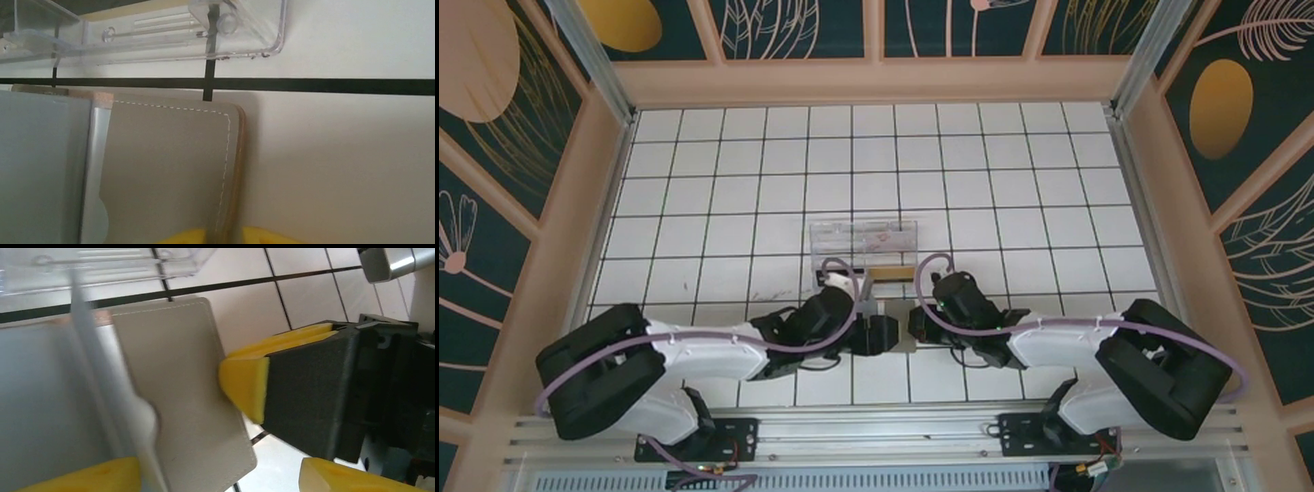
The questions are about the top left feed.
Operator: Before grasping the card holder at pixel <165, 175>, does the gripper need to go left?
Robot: Yes.
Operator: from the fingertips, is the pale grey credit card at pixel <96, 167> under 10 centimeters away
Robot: Yes.
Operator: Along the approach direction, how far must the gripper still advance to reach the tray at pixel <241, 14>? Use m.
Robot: About 0.036 meters.
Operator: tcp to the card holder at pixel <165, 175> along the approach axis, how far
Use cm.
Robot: About 1.7 centimeters.
